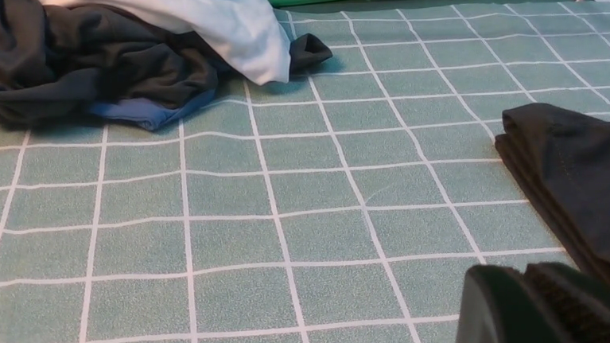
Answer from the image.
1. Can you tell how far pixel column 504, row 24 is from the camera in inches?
23.2 inches
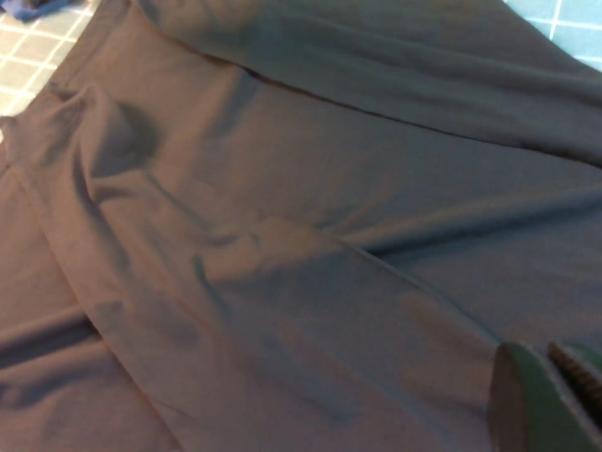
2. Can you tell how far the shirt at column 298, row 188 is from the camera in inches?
18.5 inches
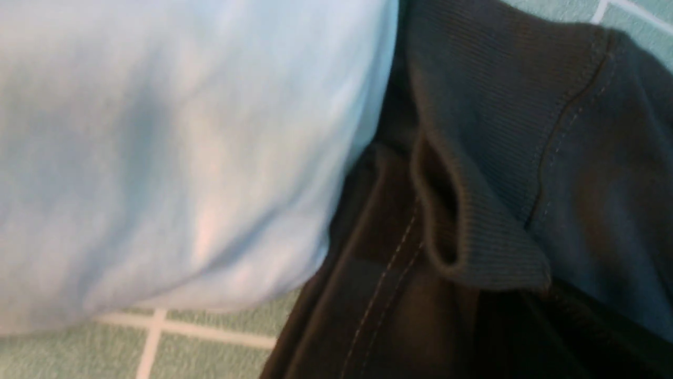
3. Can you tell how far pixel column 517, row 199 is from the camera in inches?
4.6 inches
